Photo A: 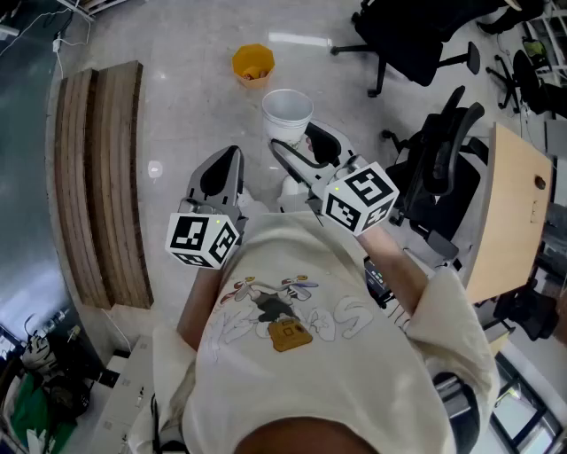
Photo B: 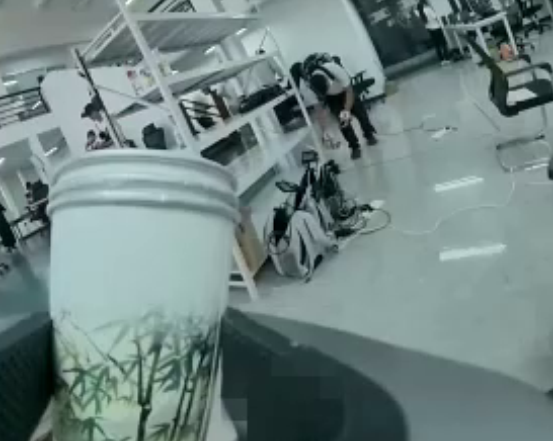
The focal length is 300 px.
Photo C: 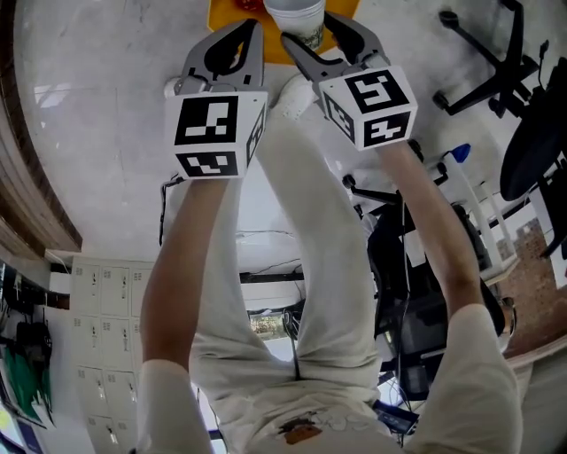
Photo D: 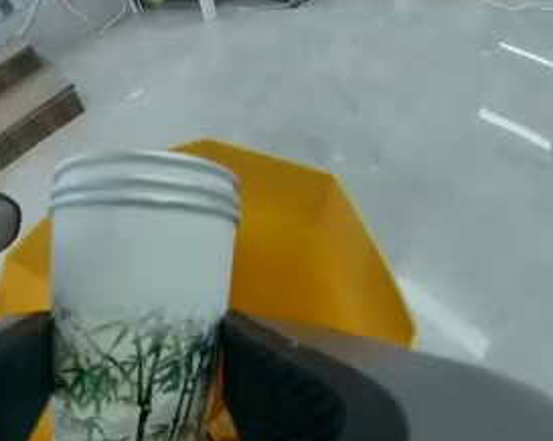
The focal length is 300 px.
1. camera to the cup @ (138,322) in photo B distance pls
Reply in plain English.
From where the picture was taken, the cup @ (138,322) in photo B is about 0.08 metres away.
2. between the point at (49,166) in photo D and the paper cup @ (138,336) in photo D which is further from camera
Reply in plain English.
As for the point at (49,166) in photo D and the paper cup @ (138,336) in photo D, the farther away is the point at (49,166) in photo D.
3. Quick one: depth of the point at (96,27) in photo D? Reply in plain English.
The point at (96,27) in photo D has a depth from the camera of 1.11 metres.
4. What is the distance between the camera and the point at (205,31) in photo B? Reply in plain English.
Relative to the camera, the point at (205,31) in photo B sits at a depth of 2.32 metres.
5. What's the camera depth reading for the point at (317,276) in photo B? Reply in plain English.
The range from the camera to the point at (317,276) in photo B is 2.02 metres.
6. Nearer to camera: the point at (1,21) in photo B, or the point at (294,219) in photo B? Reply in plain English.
For the point at (1,21) in photo B versus the point at (294,219) in photo B, closer to the camera is the point at (294,219) in photo B.
